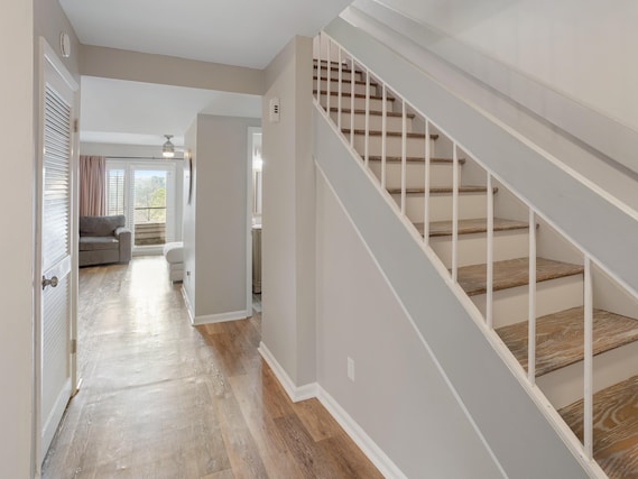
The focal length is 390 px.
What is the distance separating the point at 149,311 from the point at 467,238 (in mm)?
3851

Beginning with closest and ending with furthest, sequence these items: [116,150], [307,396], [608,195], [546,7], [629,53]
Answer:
[608,195], [629,53], [546,7], [307,396], [116,150]

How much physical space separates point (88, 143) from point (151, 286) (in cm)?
419

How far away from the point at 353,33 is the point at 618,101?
1364mm

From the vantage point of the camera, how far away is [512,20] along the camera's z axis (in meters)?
2.19

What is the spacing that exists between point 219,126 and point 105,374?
2554 mm

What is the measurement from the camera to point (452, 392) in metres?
1.45

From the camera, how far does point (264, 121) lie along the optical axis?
3090mm

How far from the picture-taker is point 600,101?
179 centimetres

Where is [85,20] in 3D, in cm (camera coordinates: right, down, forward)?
(-136, -127, 225)

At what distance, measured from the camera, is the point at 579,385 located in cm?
136

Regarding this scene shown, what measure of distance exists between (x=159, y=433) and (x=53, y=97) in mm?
1898

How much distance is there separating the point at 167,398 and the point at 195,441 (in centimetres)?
55

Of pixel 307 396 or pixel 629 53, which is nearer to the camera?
pixel 629 53

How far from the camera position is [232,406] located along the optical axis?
8.08 feet

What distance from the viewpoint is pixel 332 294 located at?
7.78 ft

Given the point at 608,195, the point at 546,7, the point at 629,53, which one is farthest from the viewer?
the point at 546,7

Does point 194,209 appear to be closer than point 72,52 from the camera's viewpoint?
No

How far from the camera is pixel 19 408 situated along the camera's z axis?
5.40 feet

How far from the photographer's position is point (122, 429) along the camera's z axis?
2222 millimetres

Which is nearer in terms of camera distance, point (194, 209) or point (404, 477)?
point (404, 477)

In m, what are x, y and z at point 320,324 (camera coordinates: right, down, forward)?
(0.01, 0.56, 2.54)

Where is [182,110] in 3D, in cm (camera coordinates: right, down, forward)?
(-135, -128, 383)
